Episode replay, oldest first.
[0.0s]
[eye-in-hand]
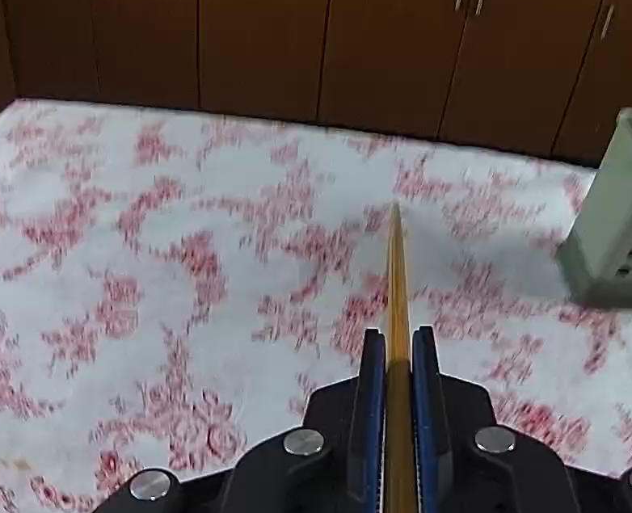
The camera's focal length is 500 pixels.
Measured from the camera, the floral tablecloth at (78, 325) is 235mm away.
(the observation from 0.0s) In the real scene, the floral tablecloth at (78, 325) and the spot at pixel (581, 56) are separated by 1436mm, point to point.
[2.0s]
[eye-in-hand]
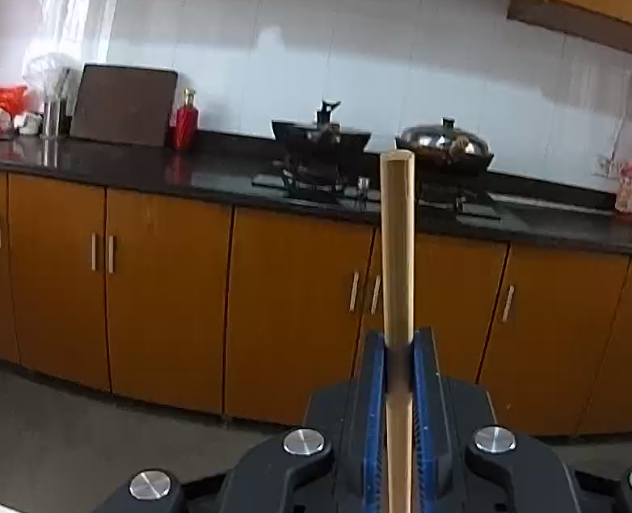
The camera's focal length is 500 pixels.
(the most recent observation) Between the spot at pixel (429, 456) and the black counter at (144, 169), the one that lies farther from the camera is the black counter at (144, 169).
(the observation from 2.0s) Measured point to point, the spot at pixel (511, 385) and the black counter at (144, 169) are 1286mm apart.
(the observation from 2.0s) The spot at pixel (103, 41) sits 1730mm from the camera.
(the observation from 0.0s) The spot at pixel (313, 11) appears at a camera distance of 1245mm.
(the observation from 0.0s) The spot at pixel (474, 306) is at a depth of 260mm.
